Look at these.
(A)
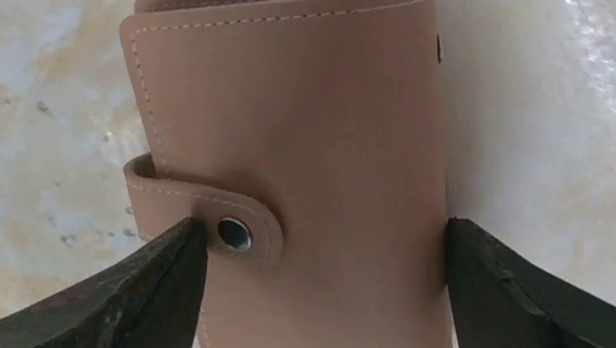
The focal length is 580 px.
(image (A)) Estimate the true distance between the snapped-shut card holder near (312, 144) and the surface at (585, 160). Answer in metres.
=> ~0.070m
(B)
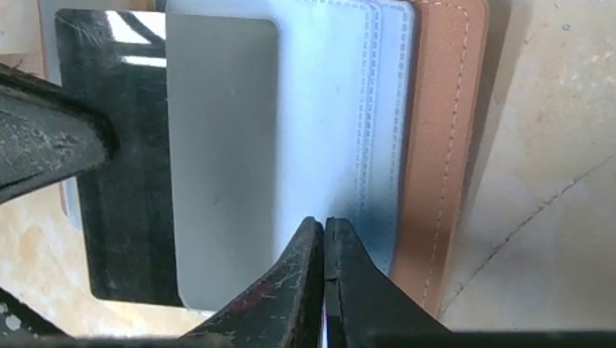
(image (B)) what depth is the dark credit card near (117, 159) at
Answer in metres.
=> ~0.160m
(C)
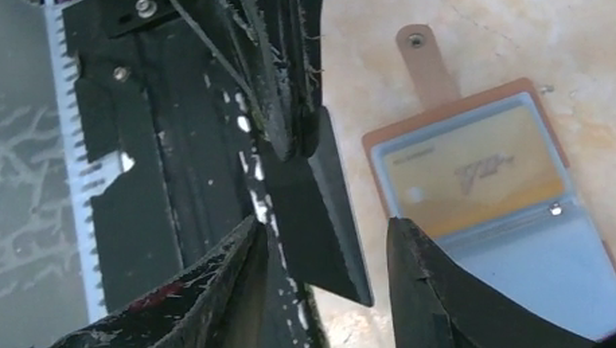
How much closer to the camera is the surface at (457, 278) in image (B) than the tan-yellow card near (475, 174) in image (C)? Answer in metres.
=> 0.173m
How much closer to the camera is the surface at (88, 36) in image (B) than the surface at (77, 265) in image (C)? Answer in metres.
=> 0.224m
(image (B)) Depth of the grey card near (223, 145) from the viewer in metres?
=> ~0.152m
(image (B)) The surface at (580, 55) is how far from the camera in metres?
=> ~0.116m
